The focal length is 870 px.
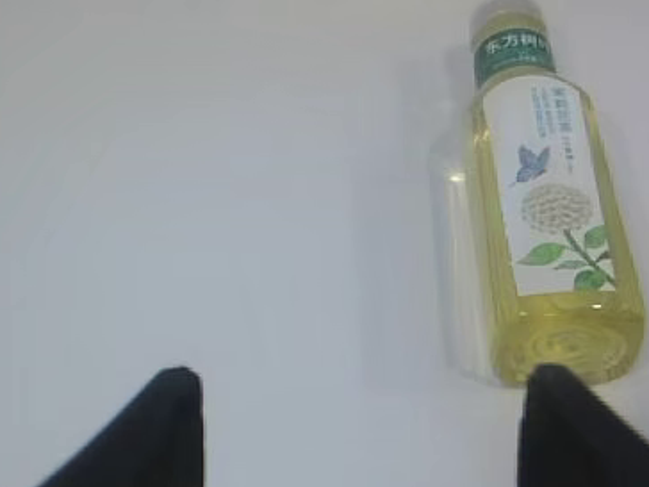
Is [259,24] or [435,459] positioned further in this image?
[259,24]

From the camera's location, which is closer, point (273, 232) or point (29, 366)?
point (29, 366)

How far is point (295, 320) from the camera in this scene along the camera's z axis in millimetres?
407

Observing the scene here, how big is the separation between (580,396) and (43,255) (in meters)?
0.376

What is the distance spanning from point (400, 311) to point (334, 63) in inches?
6.75

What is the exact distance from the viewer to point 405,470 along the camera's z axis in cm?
36.3

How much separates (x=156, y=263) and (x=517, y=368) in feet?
0.596

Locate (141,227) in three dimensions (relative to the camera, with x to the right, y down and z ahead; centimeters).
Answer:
(-9.3, -0.8, 44.7)

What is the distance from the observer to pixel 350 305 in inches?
16.11

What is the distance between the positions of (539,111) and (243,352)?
6.74 inches

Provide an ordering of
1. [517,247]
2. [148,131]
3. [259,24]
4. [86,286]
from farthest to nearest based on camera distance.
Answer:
[259,24]
[148,131]
[86,286]
[517,247]

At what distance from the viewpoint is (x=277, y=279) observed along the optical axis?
0.421 meters

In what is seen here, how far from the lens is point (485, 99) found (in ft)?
1.320

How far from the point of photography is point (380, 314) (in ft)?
1.330

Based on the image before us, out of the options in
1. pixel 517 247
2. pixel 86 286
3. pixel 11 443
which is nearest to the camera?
pixel 517 247

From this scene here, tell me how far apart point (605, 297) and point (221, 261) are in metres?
0.185

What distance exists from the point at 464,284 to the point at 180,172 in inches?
6.40

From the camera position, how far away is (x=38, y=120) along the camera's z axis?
49.9 cm

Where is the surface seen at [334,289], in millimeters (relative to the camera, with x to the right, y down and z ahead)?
(5, 22, 415)

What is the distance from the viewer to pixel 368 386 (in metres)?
0.385

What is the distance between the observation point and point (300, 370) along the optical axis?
0.392 metres

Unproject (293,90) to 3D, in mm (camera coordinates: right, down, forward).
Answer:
(-18, -87, 495)
